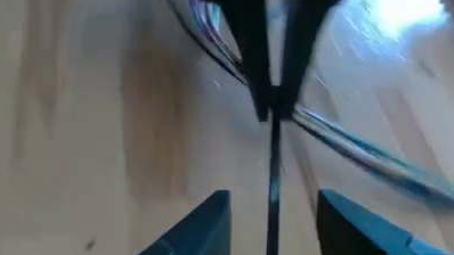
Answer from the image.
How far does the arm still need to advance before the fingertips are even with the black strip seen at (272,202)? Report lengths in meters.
Roughly 0.066 m.
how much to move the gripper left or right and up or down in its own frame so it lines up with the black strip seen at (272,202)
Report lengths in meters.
Right 0.004 m, down 0.035 m.
